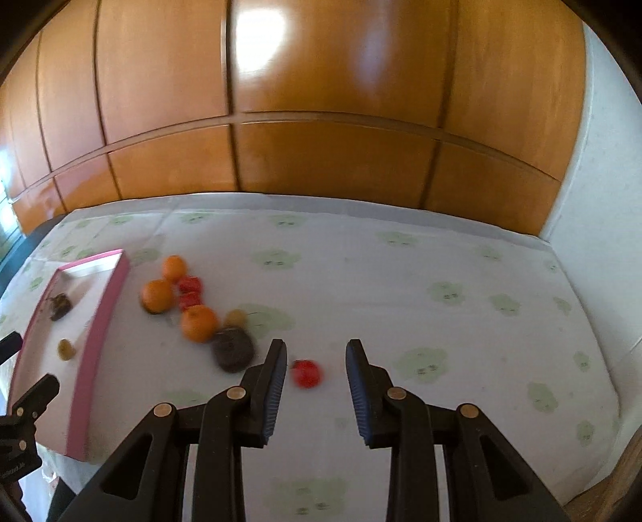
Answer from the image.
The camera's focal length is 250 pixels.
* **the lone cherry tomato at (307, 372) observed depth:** 21 centimeters.
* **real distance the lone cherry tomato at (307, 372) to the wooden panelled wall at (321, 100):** 42 centimeters.
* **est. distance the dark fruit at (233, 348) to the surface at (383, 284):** 20 centimeters.
